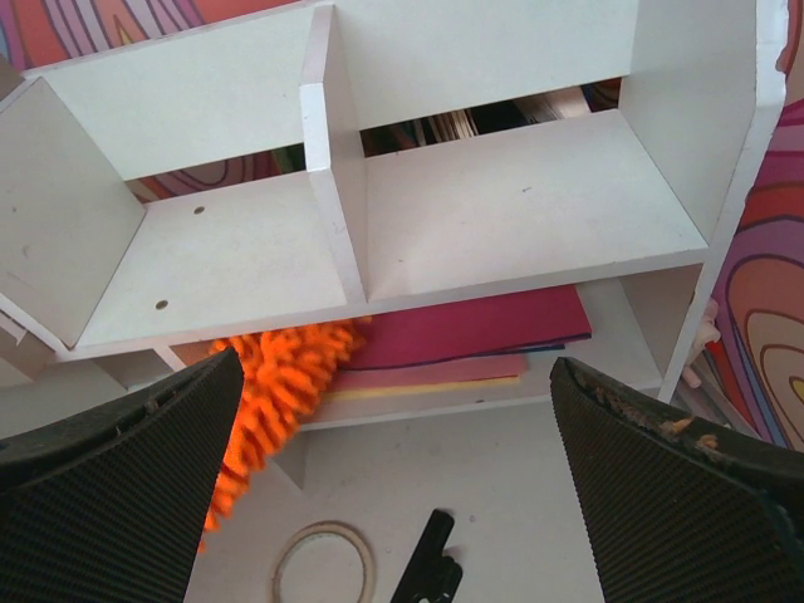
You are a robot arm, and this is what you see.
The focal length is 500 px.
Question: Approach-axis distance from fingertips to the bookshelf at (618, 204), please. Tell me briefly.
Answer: I'd say 14.7 cm.

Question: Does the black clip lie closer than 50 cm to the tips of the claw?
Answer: Yes

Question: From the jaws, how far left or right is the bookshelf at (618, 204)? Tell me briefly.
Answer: About 12.6 cm right.

